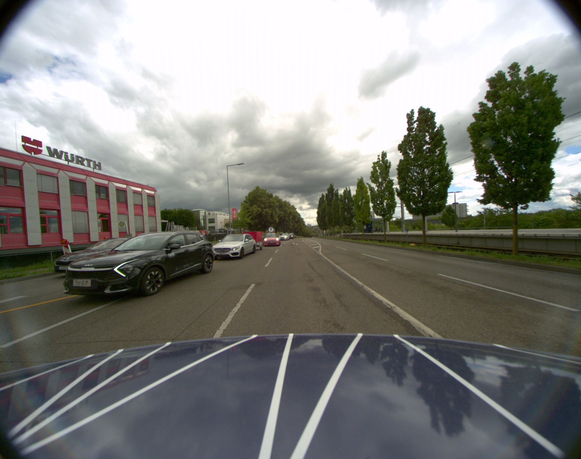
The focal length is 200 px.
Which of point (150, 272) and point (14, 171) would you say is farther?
point (14, 171)

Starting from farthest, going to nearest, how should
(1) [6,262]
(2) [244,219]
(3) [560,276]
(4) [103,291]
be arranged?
(2) [244,219]
(1) [6,262]
(3) [560,276]
(4) [103,291]

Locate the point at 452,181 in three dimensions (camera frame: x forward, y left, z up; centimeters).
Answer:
(1328, -1050, 328)

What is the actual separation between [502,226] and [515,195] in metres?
29.9

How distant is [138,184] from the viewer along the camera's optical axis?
84.9ft

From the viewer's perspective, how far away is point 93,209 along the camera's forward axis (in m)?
20.1

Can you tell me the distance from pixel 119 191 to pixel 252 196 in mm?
22540

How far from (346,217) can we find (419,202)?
60.2ft

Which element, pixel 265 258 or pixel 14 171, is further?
pixel 14 171

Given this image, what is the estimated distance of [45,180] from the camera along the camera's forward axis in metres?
16.5

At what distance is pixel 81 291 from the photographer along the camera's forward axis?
171 inches

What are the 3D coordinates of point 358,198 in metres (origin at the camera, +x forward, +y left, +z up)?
(25.51, -8.42, 4.17)

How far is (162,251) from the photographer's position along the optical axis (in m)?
5.73

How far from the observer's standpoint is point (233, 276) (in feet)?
25.2

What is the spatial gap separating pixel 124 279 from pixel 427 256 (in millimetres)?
13035

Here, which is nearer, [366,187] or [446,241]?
[446,241]

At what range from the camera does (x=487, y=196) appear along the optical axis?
29.2 ft

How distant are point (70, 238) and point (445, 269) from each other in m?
27.3

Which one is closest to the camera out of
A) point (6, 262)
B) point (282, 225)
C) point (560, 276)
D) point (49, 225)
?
point (560, 276)

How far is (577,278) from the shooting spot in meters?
5.83

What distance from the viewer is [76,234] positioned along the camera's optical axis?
1857cm

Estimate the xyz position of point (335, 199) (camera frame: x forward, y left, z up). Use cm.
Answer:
(3662, -792, 580)

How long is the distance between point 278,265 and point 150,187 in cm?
2718
